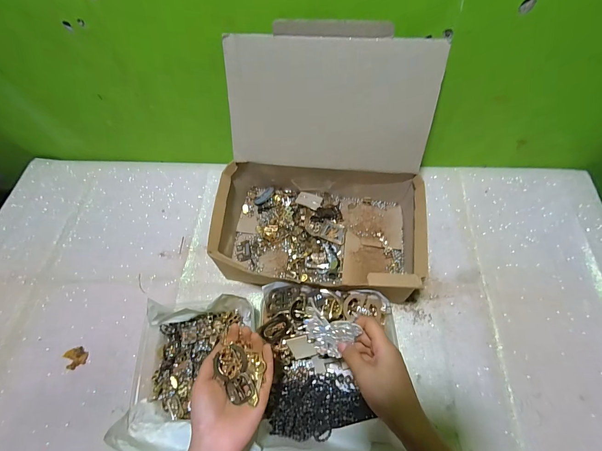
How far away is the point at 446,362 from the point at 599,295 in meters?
0.27

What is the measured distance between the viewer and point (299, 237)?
0.55 meters

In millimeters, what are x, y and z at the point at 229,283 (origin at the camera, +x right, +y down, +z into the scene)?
(-128, 104, 536)

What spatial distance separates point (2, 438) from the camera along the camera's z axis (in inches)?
17.00

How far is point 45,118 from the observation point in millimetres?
587

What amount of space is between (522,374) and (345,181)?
406mm

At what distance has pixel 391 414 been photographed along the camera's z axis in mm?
297

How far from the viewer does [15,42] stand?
0.47 m

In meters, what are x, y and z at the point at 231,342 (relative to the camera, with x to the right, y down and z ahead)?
(-0.084, 0.140, 0.360)

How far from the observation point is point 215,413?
1.024 feet

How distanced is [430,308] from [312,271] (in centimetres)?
20.6

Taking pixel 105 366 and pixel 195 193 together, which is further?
pixel 195 193

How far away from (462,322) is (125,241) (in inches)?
24.52

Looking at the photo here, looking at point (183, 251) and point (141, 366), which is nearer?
point (141, 366)

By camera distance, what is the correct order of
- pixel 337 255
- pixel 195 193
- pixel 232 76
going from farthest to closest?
pixel 195 193 → pixel 337 255 → pixel 232 76

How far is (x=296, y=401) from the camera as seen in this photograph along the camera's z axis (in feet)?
1.34

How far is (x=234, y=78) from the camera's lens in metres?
0.46

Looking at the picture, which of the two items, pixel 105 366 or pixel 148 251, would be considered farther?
pixel 148 251

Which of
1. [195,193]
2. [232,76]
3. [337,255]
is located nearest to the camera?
[232,76]

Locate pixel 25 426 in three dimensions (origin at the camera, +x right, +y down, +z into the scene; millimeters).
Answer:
(-407, 297, 440)

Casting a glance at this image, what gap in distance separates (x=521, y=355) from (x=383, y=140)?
15.49 inches

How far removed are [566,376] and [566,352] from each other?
3.4 cm

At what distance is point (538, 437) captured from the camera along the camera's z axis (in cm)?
40.7
